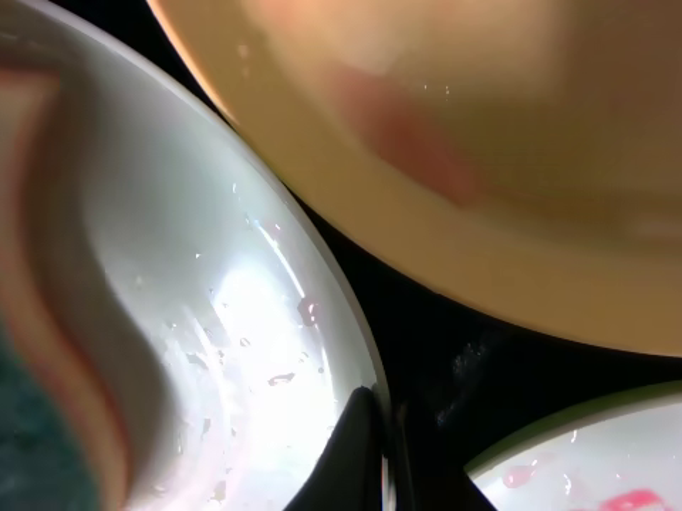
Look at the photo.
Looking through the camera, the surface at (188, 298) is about 11 centimetres away.
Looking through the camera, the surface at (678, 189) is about 8 centimetres away.
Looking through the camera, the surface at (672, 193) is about 8 centimetres away.
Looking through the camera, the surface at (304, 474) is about 11 centimetres away.
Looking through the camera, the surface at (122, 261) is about 11 centimetres away.
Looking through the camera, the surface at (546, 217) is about 9 centimetres away.
